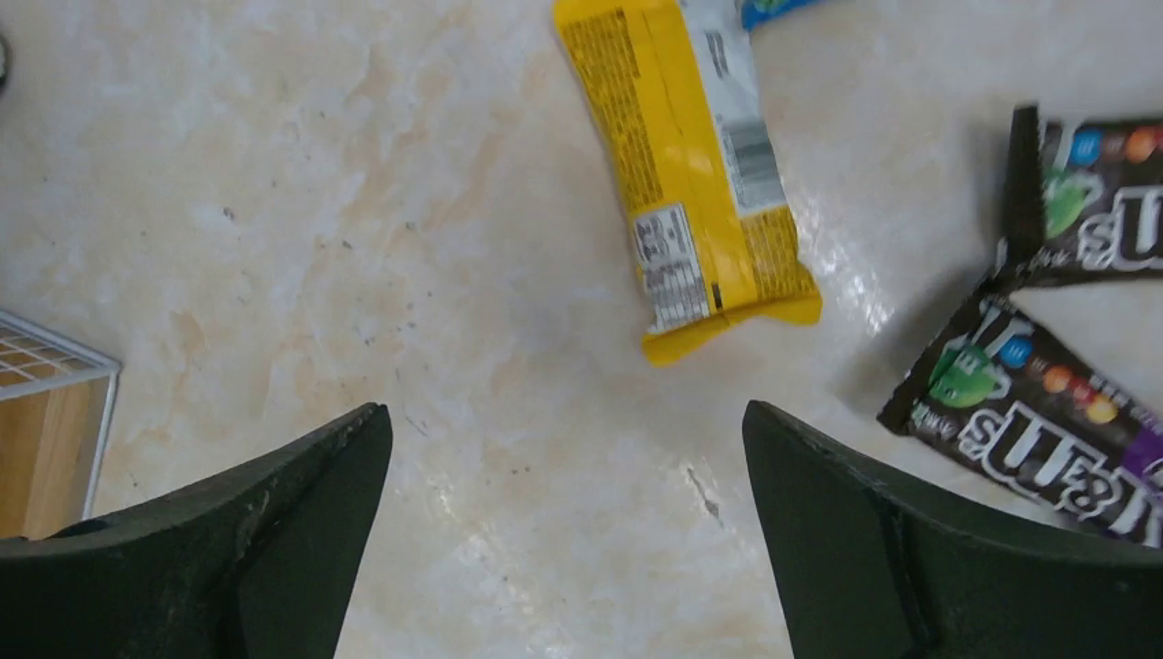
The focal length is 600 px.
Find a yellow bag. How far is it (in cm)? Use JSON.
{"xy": [660, 51], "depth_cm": 19.6}
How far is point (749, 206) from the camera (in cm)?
19.6
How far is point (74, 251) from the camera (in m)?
0.267
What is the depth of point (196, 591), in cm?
7.3
